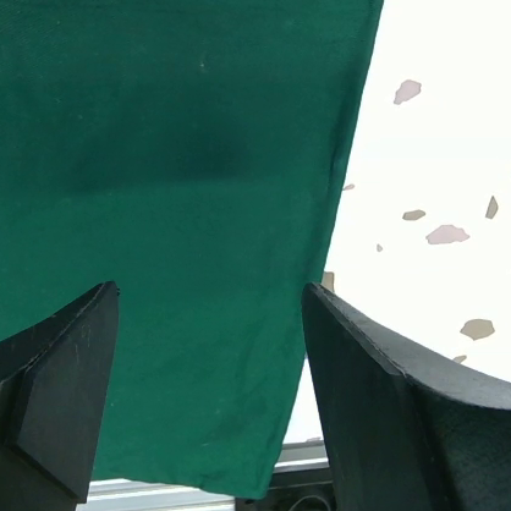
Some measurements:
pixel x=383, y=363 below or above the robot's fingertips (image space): below
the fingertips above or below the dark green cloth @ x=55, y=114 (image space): below
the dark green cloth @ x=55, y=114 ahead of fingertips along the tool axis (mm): 61
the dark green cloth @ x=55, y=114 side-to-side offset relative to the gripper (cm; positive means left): 5.5
